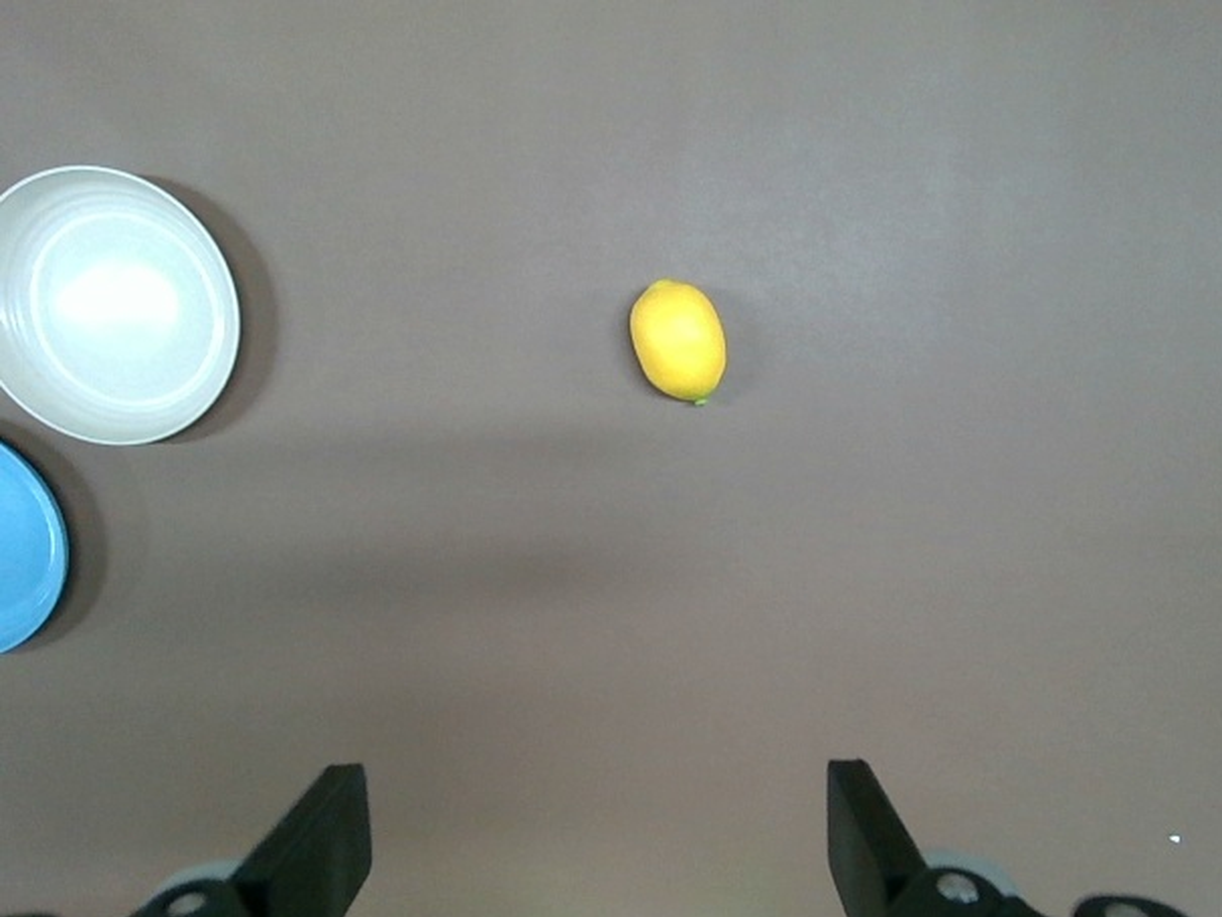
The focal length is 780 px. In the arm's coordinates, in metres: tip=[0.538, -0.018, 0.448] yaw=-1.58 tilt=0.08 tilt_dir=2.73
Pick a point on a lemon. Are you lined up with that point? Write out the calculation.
Lemon: at (675, 324)
Where the gripper would land: (649, 457)
Error right in the picture: about 0.020 m
Error up in the picture: about 0.099 m
Picture right, in the arm's axes = (cos(yaw), sin(yaw)) = (cos(-1.58), sin(-1.58)) = (-0.009, -1.000)
Picture up, in the arm's axes = (-sin(yaw), cos(yaw)) = (1.000, -0.009)
Move = error right * picture right + error up * picture up = 0.020 * (-0.009, -1.000) + 0.099 * (1.000, -0.009) = (0.099, -0.021) m
New position = tip + move = (0.538, -0.018) + (0.099, -0.021) = (0.637, -0.039) m
Length of the move = sqrt(0.099^2 + (-0.021)^2) = 0.101 m
Lined up (within 0.02 m)? 0.101 >= 0.02, so no
